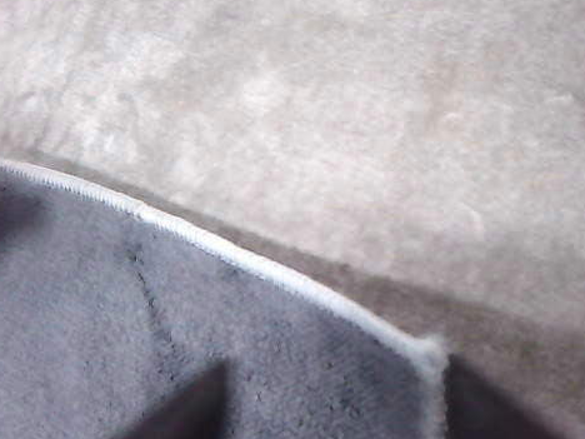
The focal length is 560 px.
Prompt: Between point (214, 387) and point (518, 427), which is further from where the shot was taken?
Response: point (214, 387)

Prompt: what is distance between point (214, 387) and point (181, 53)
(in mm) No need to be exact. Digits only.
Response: 154

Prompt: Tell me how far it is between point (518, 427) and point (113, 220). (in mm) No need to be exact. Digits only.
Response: 171

